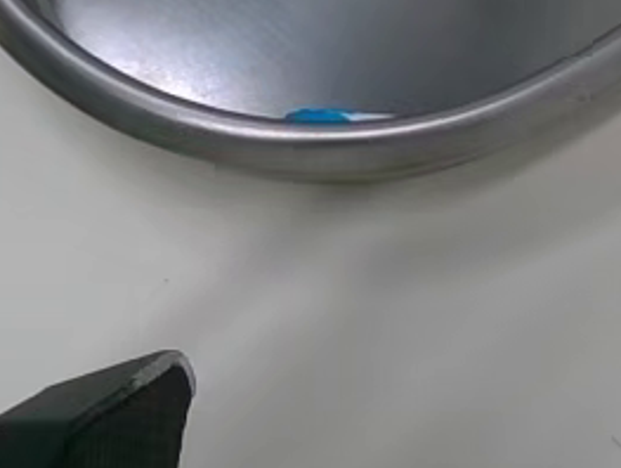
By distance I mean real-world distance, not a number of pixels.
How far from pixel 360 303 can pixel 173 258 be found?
1.17 inches

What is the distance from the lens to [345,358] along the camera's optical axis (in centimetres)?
13.7

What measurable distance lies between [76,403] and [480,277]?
2.91 inches

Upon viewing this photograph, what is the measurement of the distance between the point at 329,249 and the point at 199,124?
0.029m

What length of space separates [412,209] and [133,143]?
0.046m

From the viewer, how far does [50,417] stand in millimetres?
77

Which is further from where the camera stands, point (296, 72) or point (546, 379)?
point (296, 72)

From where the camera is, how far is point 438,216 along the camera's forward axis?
14.3cm

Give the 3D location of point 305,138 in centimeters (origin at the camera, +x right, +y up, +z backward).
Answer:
(0.0, 1.2, -12.2)

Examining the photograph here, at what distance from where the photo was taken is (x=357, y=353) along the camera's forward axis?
0.449 feet

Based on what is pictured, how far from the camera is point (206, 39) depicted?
0.158 meters

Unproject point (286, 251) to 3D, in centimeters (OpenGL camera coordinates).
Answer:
(-0.3, -0.3, -14.3)

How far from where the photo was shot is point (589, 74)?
0.122 m

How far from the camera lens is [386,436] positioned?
13.1cm

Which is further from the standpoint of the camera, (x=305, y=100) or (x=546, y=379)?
(x=305, y=100)

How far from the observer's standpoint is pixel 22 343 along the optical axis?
143 mm

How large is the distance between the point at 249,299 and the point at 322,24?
49 mm

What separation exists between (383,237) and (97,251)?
0.044 meters

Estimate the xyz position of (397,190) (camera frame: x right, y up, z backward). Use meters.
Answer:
(0.014, 0.007, -0.144)

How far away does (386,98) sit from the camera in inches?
5.96
